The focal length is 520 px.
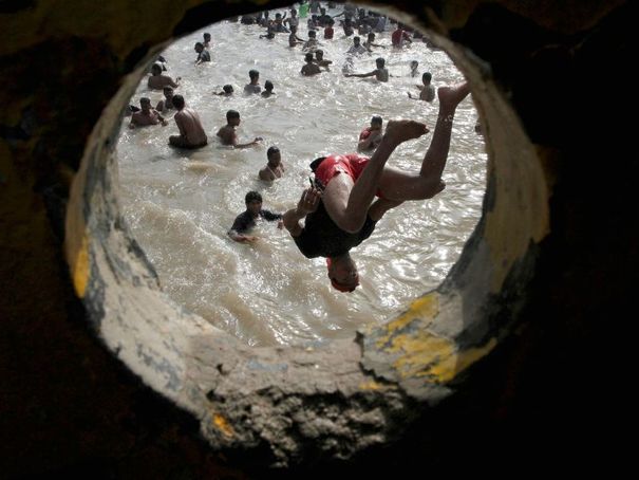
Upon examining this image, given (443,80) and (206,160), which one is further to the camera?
(443,80)

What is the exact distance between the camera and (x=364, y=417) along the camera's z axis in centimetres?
165

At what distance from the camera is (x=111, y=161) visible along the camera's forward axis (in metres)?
1.75

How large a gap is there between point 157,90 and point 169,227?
21.7ft

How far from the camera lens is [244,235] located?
6639mm

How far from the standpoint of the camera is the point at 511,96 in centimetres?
126

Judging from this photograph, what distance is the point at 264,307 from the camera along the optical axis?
5603 millimetres

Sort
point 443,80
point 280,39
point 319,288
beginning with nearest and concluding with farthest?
point 319,288 < point 443,80 < point 280,39

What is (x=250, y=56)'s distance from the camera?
15.6 meters

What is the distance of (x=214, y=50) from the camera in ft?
53.5

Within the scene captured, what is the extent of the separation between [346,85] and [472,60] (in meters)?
12.0

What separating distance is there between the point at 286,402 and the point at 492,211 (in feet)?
3.09

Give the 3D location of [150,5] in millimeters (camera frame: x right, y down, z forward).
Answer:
(-388, -537, 1190)

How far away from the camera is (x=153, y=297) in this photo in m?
1.89

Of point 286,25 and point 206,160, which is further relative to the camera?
point 286,25

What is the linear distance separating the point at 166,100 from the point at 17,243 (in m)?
10.1

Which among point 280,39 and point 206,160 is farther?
point 280,39

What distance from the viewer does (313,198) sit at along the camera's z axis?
11.9 ft

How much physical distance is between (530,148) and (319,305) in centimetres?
451

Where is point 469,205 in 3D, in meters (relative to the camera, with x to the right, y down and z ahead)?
(2.17, -0.50, 7.59)

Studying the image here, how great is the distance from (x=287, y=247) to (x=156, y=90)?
7500mm

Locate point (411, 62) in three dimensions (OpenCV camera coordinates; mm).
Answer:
(2562, -4935, 14592)

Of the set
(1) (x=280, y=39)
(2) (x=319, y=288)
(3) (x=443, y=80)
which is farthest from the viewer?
(1) (x=280, y=39)
